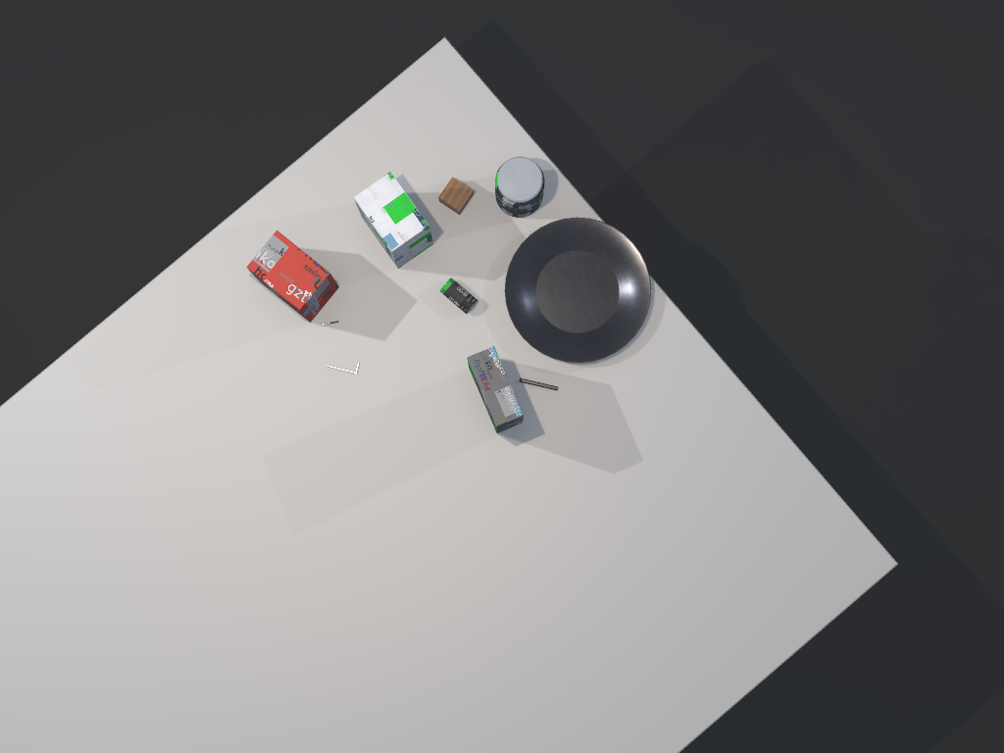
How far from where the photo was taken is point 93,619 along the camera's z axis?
2.945m

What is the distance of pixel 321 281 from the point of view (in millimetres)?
2826

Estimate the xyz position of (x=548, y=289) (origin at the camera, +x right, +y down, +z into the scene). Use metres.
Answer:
(0.067, -0.125, 2.979)

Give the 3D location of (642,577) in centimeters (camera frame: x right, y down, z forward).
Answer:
(20.0, 28.7, 294.9)

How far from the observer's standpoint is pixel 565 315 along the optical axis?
2976mm

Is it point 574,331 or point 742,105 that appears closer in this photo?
point 574,331

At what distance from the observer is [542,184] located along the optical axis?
288.4 centimetres

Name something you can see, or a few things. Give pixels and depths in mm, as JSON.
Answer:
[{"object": "jar", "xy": [519, 186], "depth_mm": 2866}, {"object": "plate", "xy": [577, 289], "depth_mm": 2979}]

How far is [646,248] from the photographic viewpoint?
3759 mm

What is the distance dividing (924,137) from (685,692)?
1320mm

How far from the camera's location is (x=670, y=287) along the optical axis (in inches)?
147.77

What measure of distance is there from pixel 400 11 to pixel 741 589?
1.393 m

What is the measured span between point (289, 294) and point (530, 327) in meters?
0.361

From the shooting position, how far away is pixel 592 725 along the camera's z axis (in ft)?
9.619

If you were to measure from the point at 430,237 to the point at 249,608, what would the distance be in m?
0.586

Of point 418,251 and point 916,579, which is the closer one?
point 418,251

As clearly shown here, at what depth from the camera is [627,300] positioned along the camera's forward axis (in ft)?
9.754
